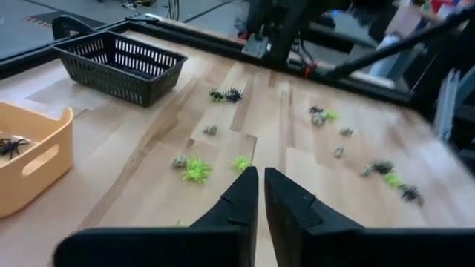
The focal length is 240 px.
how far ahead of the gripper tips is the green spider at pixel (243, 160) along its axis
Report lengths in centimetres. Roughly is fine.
18 centimeters.

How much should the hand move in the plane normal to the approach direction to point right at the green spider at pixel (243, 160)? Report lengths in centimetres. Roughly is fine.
Left 1 centimeter, down 8 centimeters.

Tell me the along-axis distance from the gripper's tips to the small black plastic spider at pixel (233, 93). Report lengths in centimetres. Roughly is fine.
34 centimeters.

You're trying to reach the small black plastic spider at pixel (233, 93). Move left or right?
Left.

